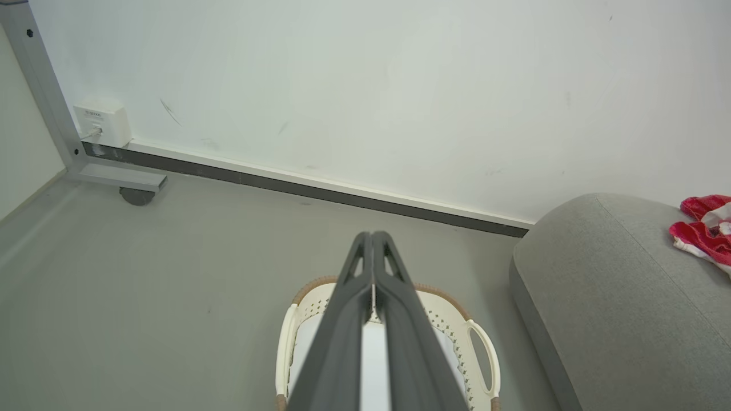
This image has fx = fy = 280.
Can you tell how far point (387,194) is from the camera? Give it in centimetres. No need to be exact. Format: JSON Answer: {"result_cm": 81}
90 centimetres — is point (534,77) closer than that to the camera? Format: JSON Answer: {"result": true}
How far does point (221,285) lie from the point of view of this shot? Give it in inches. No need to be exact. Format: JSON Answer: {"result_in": 22}
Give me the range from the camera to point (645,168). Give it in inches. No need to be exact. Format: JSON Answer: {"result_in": 30}
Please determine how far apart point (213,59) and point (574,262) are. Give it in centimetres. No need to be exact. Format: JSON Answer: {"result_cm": 82}
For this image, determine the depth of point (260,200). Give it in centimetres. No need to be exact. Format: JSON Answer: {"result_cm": 76}
